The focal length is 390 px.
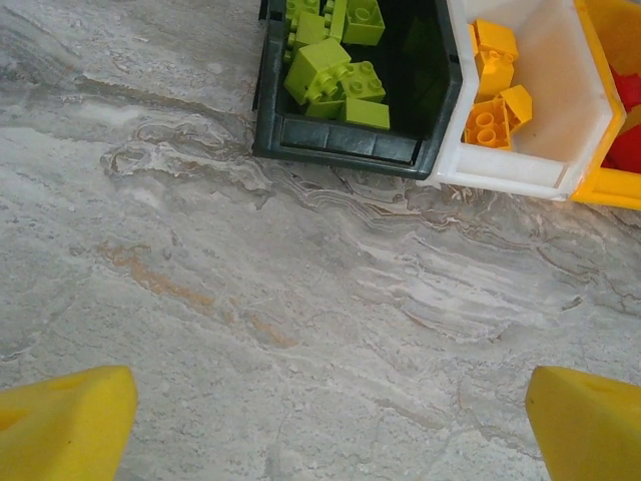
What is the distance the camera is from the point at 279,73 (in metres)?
0.220

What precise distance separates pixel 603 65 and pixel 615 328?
0.201m

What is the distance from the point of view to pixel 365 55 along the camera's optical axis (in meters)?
0.331

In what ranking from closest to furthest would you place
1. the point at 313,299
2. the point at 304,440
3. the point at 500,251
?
the point at 304,440 → the point at 313,299 → the point at 500,251

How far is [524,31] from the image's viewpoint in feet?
1.136

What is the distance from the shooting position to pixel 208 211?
0.247m

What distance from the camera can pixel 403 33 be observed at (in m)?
0.305

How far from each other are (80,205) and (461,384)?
258 millimetres

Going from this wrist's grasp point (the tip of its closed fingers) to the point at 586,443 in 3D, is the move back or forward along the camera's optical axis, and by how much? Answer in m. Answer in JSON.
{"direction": "back", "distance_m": 0.020}

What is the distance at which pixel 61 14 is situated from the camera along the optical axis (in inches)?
10.51

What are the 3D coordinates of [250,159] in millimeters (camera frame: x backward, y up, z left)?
(-268, 55, 51)

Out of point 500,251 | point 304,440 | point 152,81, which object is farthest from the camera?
point 500,251

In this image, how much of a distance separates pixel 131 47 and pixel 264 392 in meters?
0.249

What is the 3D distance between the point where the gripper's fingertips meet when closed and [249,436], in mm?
141

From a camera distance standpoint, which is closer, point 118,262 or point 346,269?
point 118,262

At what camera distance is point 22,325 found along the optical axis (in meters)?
0.197

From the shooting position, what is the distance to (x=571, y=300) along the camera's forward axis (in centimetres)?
30.4

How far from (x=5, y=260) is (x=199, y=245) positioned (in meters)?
0.099

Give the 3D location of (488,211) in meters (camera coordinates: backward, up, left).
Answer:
(-0.312, 0.023, -0.130)

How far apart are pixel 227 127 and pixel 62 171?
0.342 ft

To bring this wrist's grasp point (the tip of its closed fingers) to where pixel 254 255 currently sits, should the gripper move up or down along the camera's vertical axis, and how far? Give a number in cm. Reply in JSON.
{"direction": "up", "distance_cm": 2.6}

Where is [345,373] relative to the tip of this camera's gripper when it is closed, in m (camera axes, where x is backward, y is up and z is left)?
(-0.142, -0.044, -0.010)

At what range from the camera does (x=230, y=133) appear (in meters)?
0.271

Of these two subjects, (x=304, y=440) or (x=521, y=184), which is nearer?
(x=304, y=440)

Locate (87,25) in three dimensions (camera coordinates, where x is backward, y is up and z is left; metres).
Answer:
(-0.270, 0.150, 0.165)

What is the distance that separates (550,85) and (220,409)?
1.110 feet
